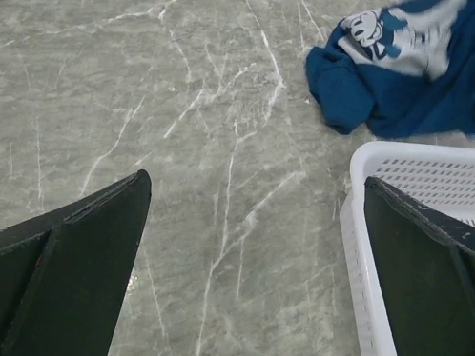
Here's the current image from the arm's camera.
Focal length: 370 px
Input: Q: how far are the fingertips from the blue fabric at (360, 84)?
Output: approx. 14.5 inches
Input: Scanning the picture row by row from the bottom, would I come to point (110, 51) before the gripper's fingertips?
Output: no
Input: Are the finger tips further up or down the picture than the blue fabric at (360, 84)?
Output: down
